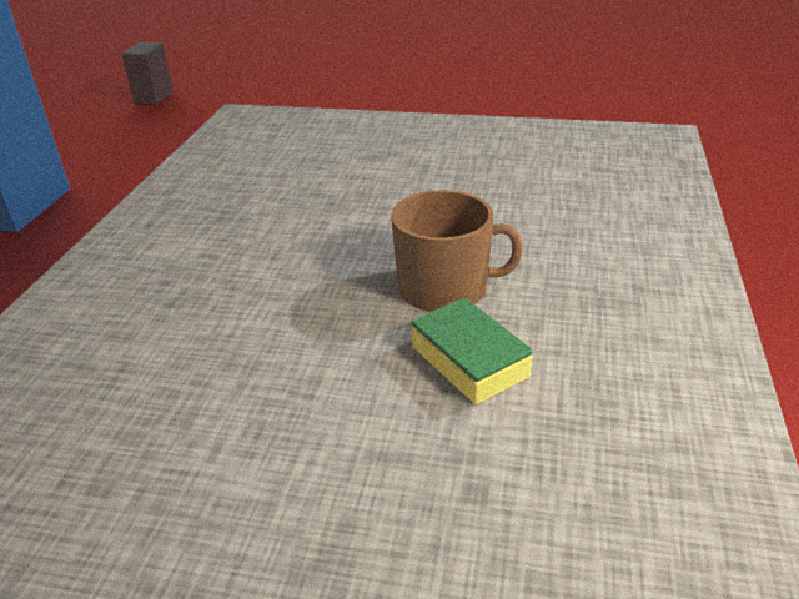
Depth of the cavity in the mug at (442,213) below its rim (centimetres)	8.0 centimeters
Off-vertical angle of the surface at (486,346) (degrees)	90°
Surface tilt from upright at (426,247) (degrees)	1°
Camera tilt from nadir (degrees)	54°
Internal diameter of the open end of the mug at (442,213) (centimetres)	8.8 centimeters
